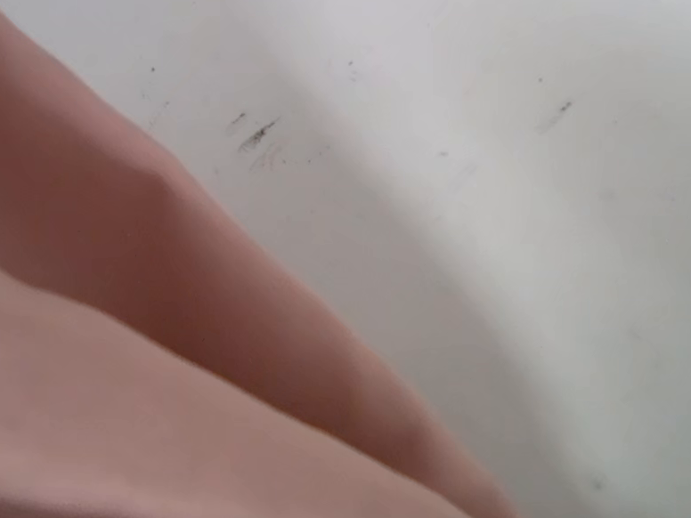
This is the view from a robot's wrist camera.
the depth at the spot at pixel x=558, y=387? Tell me briefly. -> Around 14.5 cm.
the depth at the spot at pixel x=500, y=475? Tell me briefly. -> Around 13.6 cm.
the depth at the spot at pixel x=553, y=387? Tell me briefly. -> Around 14.5 cm.
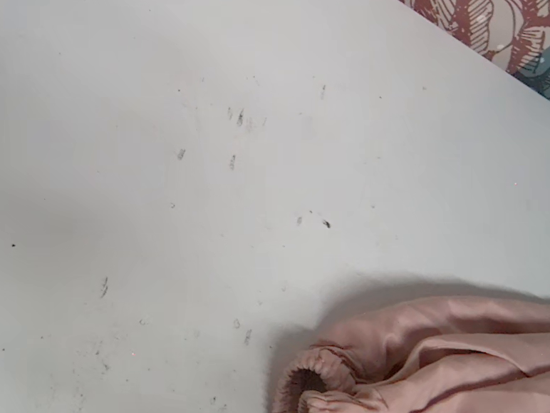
the depth at the spot at pixel x=535, y=143? Tell me briefly. -> Around 56.0 cm.
the depth at the spot at pixel x=29, y=277? Tell me briefly. -> Around 24.9 cm.
the depth at the spot at pixel x=357, y=375? Tell me briefly. -> Around 32.7 cm.
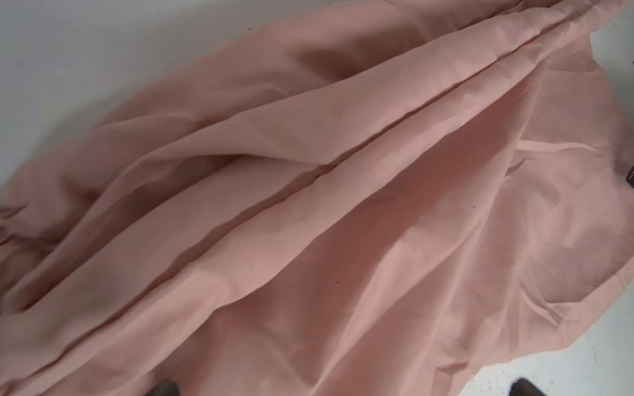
the depth at the spot at pixel x=518, y=123? Tell me briefly. -> Around 22.7 cm.
the depth at the spot at pixel x=19, y=246? Tell me briefly. -> Around 15.9 cm.
the depth at the spot at pixel x=132, y=125? Tell me briefly. -> Around 16.4 cm.
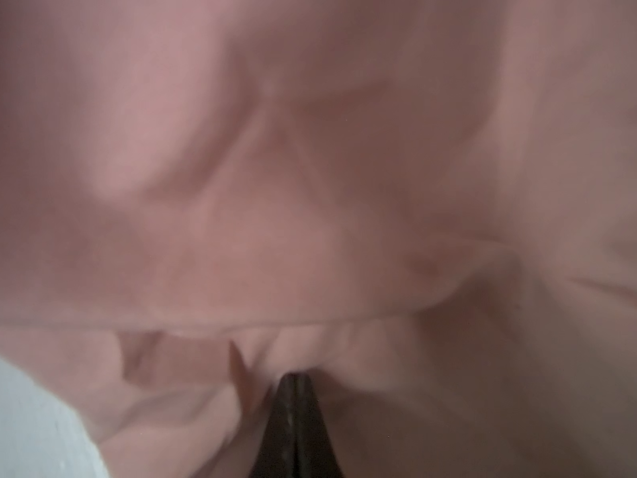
the depth at the spot at pixel x=161, y=448? Tell me briefly. -> Around 9.2 cm.
the depth at the spot at pixel x=213, y=371? Tell me briefly. -> Around 9.4 cm.
the depth at the spot at pixel x=259, y=439? Tell me briefly. -> Around 9.6 cm.
